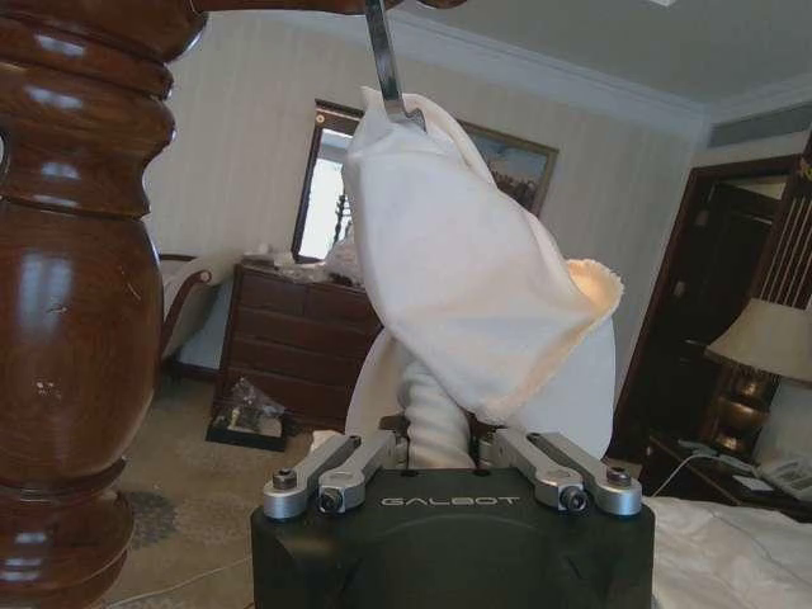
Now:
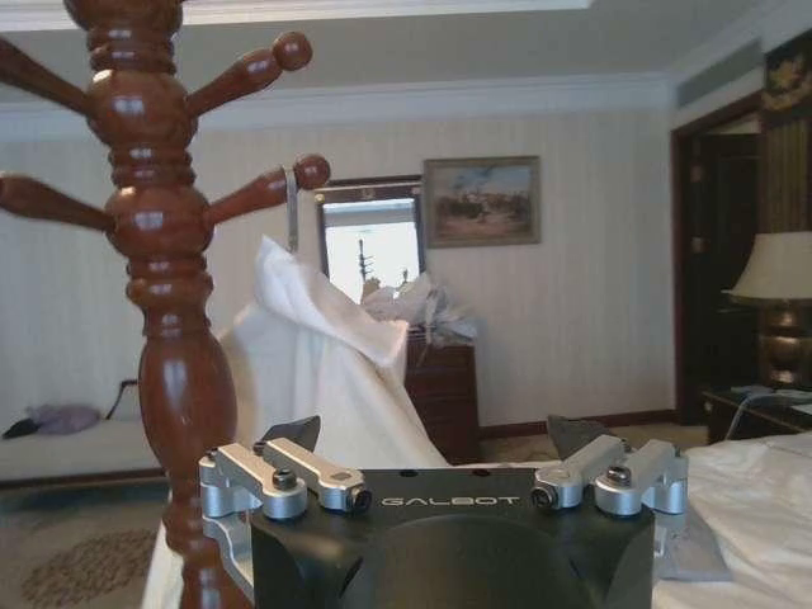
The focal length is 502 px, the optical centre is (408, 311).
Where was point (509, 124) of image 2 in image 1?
[539, 108]
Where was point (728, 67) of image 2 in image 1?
[773, 122]
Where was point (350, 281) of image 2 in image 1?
[328, 218]
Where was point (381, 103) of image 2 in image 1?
[415, 39]
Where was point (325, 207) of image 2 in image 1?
[324, 132]
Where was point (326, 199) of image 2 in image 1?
[327, 124]
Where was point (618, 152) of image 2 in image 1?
[635, 173]
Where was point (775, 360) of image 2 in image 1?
[727, 425]
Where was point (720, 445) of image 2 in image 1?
[663, 500]
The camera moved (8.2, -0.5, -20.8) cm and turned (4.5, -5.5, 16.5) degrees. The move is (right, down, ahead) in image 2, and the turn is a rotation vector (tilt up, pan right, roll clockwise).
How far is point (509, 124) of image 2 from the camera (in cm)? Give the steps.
Match in image 1: (539, 108)
Lens distortion: small
Without the rotation = (539, 108) rotated by (-4.5, 5.5, -16.5) degrees = (528, 113)
Disparity in x = 528 - 509 = 19 px
Pixels from centre = 528 - 408 = 120 px
Depth = (focal length * move right - pixels from centre * move ahead) / disparity = (502 * 8.2 - 120 * (-20.8)) / 19 = (4116.4 - (-2496)) / 19 = 6612.4 / 19 = 348.0 cm
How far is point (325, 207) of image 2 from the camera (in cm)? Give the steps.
Match in image 1: (324, 132)
Lens distortion: small
Without the rotation = (324, 132) rotated by (-4.5, 5.5, -16.5) degrees = (334, 200)
Disparity in x = 334 - 325 = 9 px, too small to triangulate
Depth ≈ 336.0 cm
